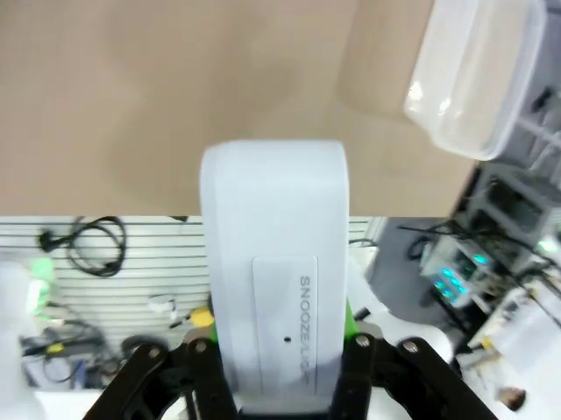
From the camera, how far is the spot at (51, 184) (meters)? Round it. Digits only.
0.36
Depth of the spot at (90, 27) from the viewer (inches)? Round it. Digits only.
11
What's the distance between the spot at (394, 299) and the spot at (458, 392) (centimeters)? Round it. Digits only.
292
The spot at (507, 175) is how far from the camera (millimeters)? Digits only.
1856
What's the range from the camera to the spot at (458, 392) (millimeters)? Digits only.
77
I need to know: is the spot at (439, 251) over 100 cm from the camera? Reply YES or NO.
YES.
